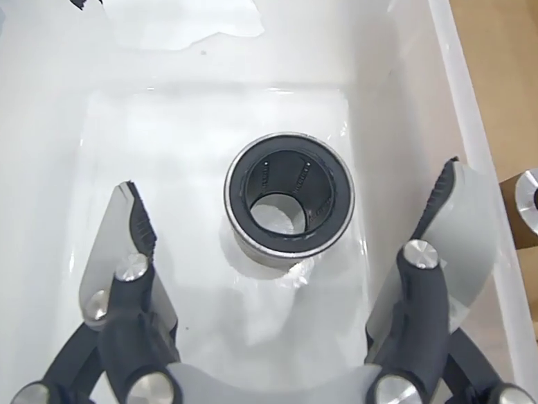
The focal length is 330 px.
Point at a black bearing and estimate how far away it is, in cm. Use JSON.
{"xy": [274, 180], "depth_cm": 15.2}
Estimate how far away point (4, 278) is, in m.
0.147
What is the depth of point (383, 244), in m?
0.177
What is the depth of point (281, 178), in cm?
15.1
